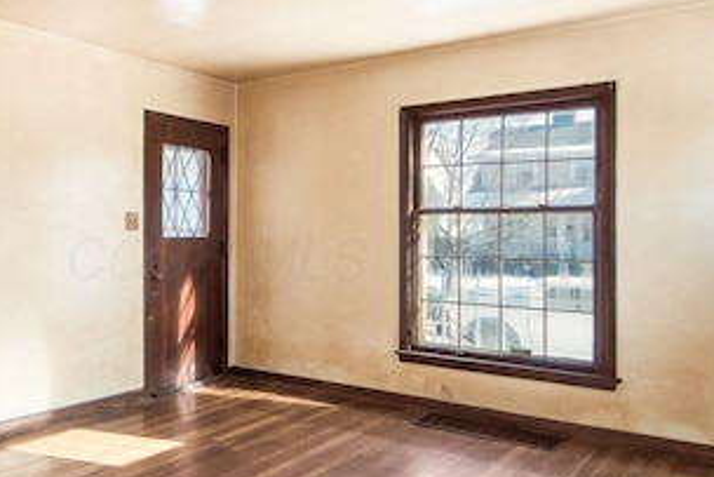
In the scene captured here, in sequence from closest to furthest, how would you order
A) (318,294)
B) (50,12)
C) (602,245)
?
1. (50,12)
2. (602,245)
3. (318,294)

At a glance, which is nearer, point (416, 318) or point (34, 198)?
point (34, 198)

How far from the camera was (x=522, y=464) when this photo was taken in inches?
166

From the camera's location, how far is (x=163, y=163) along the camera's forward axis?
5.47m

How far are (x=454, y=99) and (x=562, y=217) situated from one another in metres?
1.12

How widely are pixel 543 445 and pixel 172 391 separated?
2.79 meters

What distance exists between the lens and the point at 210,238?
19.8 feet

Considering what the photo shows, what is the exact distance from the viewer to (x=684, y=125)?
15.1 feet

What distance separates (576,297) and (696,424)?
3.23 ft

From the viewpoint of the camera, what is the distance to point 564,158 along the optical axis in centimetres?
504

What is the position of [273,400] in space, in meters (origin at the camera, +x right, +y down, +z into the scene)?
(-0.68, 1.28, 5.43)

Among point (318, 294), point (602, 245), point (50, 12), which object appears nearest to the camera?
point (50, 12)

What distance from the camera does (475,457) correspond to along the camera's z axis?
4.31 metres

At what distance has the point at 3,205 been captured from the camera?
411 cm

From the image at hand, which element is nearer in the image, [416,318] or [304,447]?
[304,447]

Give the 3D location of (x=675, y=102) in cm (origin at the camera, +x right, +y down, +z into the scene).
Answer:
(183, -80, 463)

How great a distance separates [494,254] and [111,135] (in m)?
2.92

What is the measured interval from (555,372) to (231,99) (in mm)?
3472

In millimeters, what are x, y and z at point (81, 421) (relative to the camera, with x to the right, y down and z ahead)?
(-1923, 1283, 4548)

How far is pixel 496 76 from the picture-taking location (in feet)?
16.9

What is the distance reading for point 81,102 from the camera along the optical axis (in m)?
4.70

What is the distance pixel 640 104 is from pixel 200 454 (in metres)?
3.42
